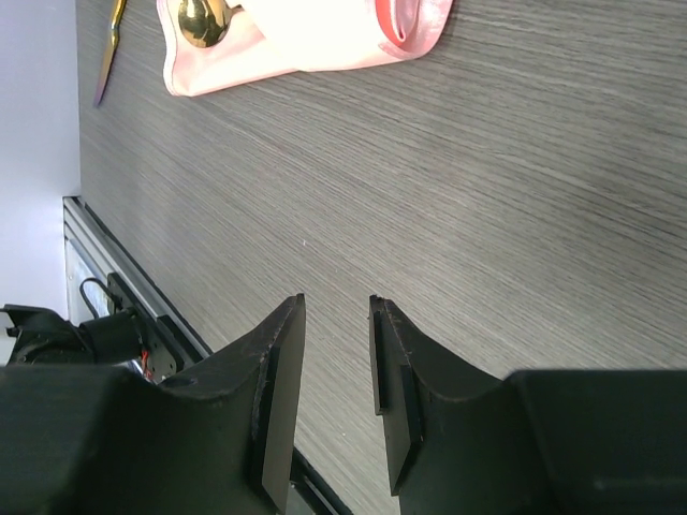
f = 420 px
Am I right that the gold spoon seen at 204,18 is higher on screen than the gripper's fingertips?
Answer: yes
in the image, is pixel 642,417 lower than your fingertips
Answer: yes
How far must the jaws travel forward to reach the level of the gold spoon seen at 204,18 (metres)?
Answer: 0.239 metres
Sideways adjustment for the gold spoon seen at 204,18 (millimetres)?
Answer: left 99 millimetres
